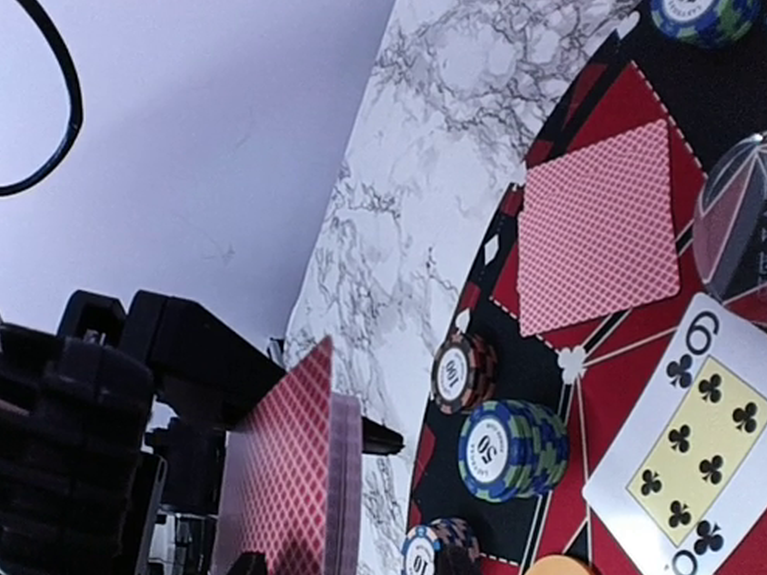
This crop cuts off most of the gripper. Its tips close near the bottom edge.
lens-to-face-up card at (725,419) distance (mm)	135
the face-up card at (725,419) horizontal side vs hand	right
